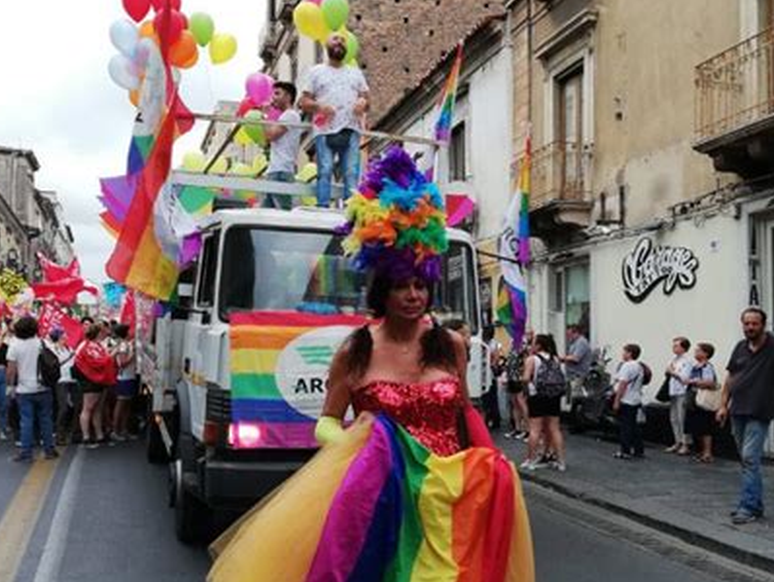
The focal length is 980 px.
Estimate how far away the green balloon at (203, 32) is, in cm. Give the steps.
Opposite edges: (202, 12), (202, 47)
True span ≈ 39.8 cm
Apparent span = 47 − 12 = 35 px
Depth = focal length × true span ÷ apparent span = 980 × 39.8 ÷ 35 = 1114.4 cm
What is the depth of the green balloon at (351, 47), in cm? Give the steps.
Opposite edges: (350, 31), (350, 63)
True span ≈ 34.1 cm
Apparent span = 63 − 31 = 32 px
Depth = focal length × true span ÷ apparent span = 980 × 34.1 ÷ 32 = 1044.3 cm
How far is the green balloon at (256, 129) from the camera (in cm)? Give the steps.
Opposite edges: (252, 110), (256, 144)
True span ≈ 36.9 cm
Apparent span = √((256 − 252)² + (144 − 110)²) = 34 px
Depth = focal length × true span ÷ apparent span = 980 × 36.9 ÷ 34 = 1063.6 cm
